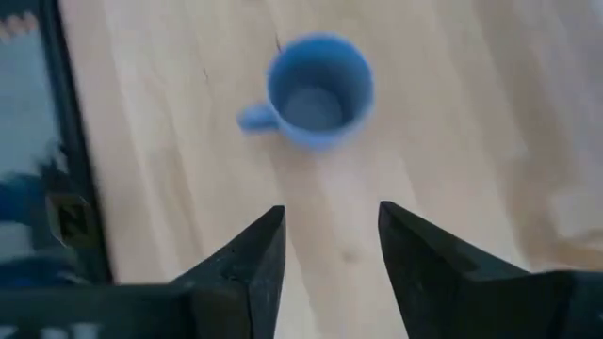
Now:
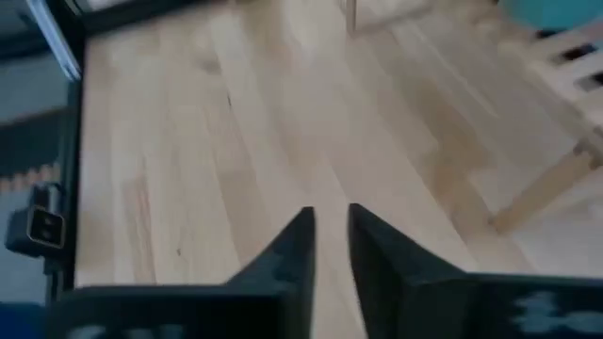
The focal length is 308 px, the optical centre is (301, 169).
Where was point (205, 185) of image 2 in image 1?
[254, 170]
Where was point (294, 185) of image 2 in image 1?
[360, 184]
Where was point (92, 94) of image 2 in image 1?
[74, 0]
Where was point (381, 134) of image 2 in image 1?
[467, 127]
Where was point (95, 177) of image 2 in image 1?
[110, 141]
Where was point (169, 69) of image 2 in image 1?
out of view
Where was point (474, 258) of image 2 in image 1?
hidden
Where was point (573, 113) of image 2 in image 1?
out of view
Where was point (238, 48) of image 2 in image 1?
out of view
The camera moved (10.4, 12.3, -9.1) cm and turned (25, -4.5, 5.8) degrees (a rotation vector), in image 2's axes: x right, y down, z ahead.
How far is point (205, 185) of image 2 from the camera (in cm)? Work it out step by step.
Match in image 1: (254, 170)
Lens distortion: small
Without the rotation = (254, 170) rotated by (-25, 4.5, -5.8) degrees = (283, 317)
Parallax in y = 317 - 185 = 132 px
Pixels from centre = 317 - 169 = 148 px
Depth = (focal length × move down - pixels from centre × move ahead) / parallax = (308 × 12.3 - 148 × (-9.1)) / 132 = (3788.4 - (-1346.8)) / 132 = 5135.2 / 132 = 38.9 cm
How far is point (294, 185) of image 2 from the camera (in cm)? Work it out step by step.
Match in image 1: (360, 184)
Lens distortion: small
Without the rotation = (360, 184) rotated by (-25, 4.5, -5.8) degrees = (404, 324)
Parallax in y = 324 - 185 = 139 px
Pixels from centre = 324 - 169 = 155 px
Depth = (focal length × move down - pixels from centre × move ahead) / parallax = (308 × 12.3 - 155 × (-9.1)) / 139 = (3788.4 - (-1410.5)) / 139 = 5198.9 / 139 = 37.4 cm
